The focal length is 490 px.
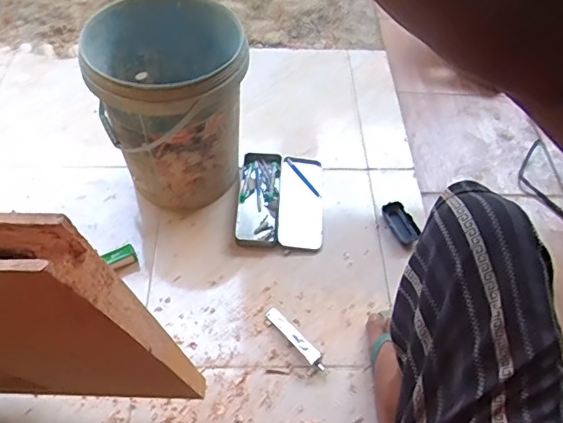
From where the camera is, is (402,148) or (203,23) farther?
(402,148)

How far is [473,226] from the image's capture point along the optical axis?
1.701ft

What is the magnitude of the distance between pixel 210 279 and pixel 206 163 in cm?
24.4

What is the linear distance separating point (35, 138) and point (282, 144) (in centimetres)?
61.9

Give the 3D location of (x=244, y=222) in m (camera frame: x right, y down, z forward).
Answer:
(-0.083, 0.025, 1.126)

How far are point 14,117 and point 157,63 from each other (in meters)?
0.473

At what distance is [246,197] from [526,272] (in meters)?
0.749

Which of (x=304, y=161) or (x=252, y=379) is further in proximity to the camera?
(x=304, y=161)

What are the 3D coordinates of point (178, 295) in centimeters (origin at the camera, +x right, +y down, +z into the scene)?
(-20.9, 17.1, 100.6)

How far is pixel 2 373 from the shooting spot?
0.742 metres

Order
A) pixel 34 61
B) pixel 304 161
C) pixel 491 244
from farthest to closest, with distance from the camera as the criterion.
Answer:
pixel 34 61 > pixel 304 161 > pixel 491 244

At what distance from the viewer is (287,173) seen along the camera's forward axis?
1199 millimetres

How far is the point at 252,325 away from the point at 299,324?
9.2 centimetres

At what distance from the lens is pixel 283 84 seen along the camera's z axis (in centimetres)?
128.7

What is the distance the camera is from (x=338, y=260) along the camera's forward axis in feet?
3.495

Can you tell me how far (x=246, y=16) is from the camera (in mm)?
1721

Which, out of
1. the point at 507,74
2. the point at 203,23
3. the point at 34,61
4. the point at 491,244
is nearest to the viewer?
the point at 507,74

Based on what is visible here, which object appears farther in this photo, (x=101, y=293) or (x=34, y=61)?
(x=34, y=61)

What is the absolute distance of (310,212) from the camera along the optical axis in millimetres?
1148

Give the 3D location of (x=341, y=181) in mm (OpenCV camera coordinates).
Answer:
(144, -72, 1198)

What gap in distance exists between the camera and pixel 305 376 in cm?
92.4

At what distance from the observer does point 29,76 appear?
1378 millimetres

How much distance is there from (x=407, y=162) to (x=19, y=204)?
3.054 ft
